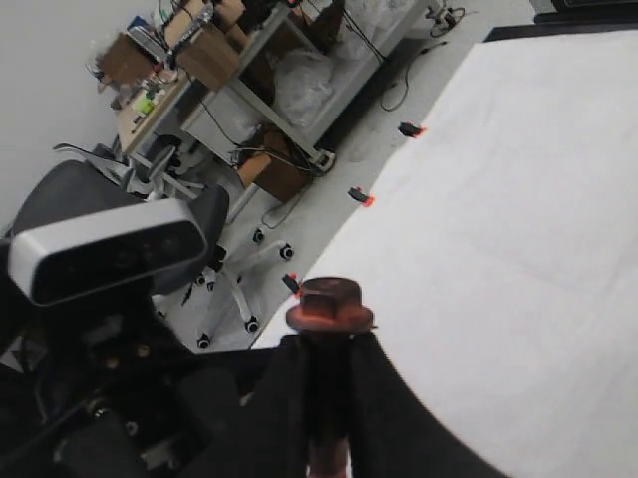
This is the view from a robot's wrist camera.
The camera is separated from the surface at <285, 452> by 7.0 centimeters.
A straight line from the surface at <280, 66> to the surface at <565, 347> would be 278.5 centimeters long.
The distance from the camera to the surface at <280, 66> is 295.8 centimeters.
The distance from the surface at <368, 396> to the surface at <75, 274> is 12.7 centimeters.
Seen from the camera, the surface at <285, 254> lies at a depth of 242.1 centimeters.
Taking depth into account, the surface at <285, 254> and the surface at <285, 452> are 236.2 centimeters apart.
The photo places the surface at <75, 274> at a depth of 17.1 centimeters.
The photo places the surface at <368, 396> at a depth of 8.7 centimeters.
